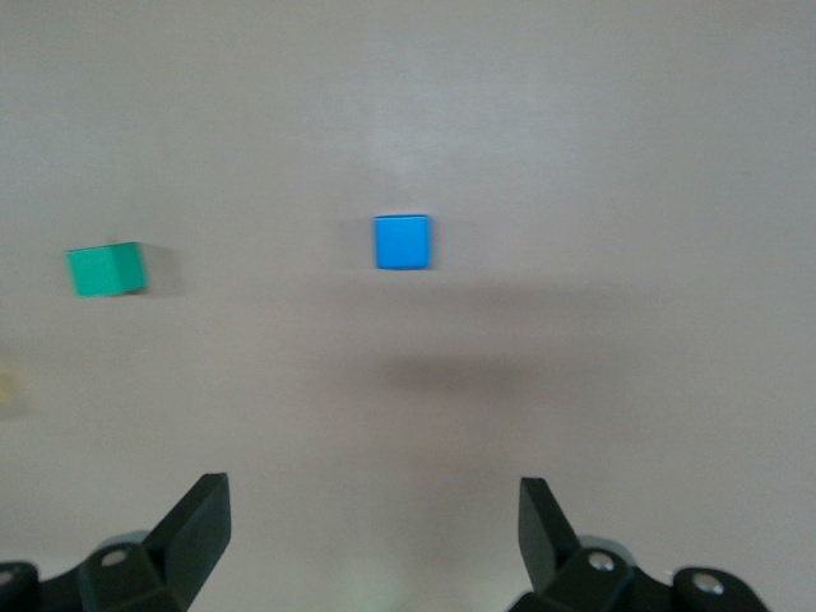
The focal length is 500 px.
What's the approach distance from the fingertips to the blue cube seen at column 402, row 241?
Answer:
0.320 meters
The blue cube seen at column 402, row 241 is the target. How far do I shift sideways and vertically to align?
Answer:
Right: 0.005 meters, then up: 0.087 meters
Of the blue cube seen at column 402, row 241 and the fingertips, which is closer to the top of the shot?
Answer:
The blue cube seen at column 402, row 241
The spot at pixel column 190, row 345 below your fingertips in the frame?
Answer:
No
